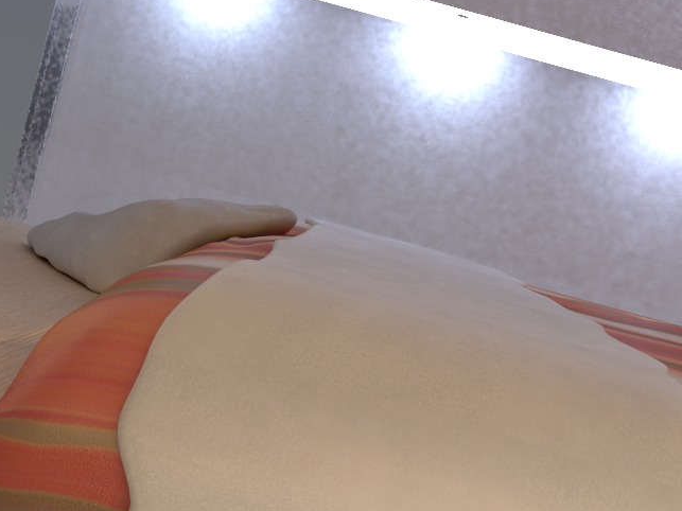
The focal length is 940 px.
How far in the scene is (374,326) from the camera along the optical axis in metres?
0.81

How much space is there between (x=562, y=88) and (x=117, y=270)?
2.48 meters

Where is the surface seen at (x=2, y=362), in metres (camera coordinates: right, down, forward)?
(-0.32, 0.10, 0.89)

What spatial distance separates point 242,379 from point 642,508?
321 mm

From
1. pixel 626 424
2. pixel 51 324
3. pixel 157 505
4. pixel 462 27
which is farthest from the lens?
pixel 462 27

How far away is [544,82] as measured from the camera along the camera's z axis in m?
3.72

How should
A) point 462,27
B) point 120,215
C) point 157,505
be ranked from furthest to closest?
point 462,27 > point 120,215 > point 157,505

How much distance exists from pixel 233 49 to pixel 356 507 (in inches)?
128

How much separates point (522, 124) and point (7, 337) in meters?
2.84

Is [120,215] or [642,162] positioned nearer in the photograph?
[120,215]

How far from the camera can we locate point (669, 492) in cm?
73

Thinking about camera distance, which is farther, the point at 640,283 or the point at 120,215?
the point at 640,283

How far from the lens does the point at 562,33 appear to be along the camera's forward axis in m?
3.49

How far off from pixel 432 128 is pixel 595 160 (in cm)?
67

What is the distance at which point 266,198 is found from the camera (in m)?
3.77

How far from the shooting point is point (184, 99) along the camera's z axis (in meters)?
3.76

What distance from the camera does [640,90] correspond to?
12.2ft

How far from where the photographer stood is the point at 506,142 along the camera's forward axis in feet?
12.3

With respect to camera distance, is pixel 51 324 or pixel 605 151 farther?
pixel 605 151

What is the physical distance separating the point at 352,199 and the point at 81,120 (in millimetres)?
1127

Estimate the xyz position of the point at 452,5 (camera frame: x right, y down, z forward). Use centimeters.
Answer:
(42, -93, 349)

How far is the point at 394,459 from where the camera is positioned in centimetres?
70

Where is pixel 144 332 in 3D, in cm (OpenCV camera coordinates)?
(-16, 6, 76)
